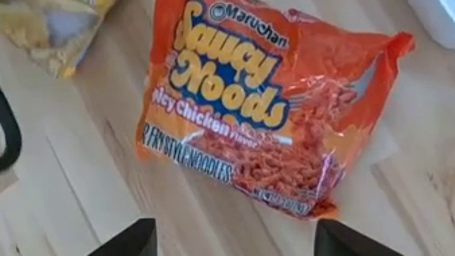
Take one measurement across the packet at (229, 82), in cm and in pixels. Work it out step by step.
Real size ~ 13.7 cm
Opposite edges: (152, 55), (370, 131)
Apparent size = sqrt((370 - 152)**2 + (131 - 55)**2) = 231 px
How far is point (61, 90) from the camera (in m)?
0.34
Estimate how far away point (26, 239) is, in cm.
36.1
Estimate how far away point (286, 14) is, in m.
0.24
